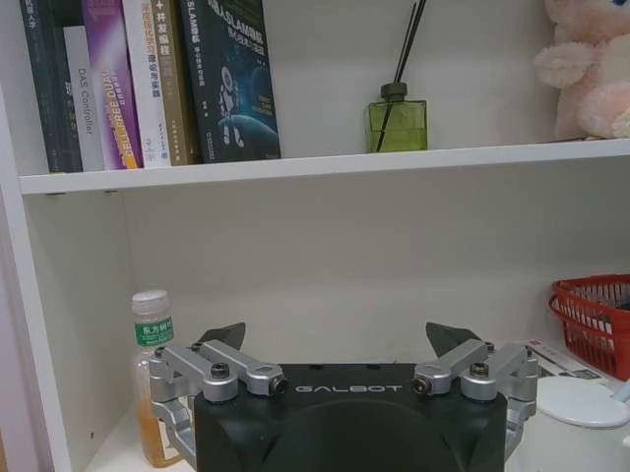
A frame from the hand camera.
Judge whether the point at 70,136 lies more than 0.25 metres away from the camera. Format: JSON
Answer: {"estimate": true}
how far away is the point at 531,269 from the camera in this shot
(in m) Format: JSON
Answer: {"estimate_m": 0.694}
Which is the more distant of the point at 599,448 and the point at 113,91? Format: JSON
Answer: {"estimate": "point at 113,91"}
am i right that the point at 381,196 is further from camera than the point at 227,107
Format: JSON
Answer: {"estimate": true}
What's the distance from my viewpoint to the point at 78,245 (m)? Format: JSON
Answer: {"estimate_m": 0.482}
